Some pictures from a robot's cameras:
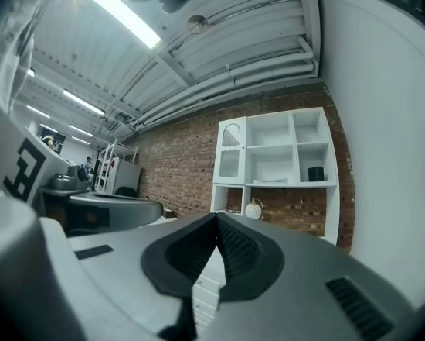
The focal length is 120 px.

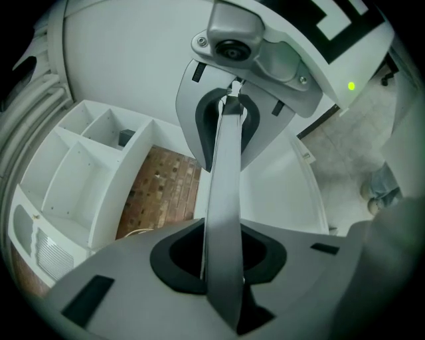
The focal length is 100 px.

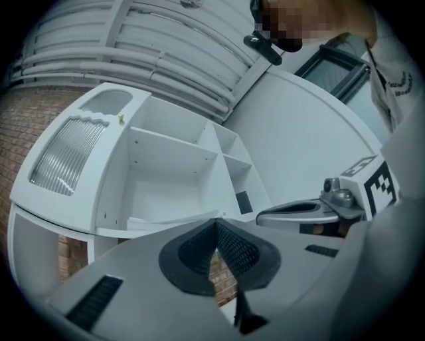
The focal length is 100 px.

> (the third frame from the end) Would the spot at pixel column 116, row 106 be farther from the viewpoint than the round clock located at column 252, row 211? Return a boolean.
True
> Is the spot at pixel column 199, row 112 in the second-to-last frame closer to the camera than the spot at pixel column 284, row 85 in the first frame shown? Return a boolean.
True
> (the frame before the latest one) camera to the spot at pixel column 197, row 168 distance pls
0.85 meters.
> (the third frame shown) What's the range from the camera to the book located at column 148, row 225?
0.18 meters.
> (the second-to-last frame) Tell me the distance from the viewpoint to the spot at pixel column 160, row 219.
0.55 meters.
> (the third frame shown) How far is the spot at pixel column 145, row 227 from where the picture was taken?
0.17 meters.
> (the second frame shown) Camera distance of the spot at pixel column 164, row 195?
0.63 meters.
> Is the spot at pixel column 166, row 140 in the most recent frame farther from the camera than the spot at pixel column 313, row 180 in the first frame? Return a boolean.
False
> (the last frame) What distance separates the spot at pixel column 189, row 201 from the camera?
0.51 meters.
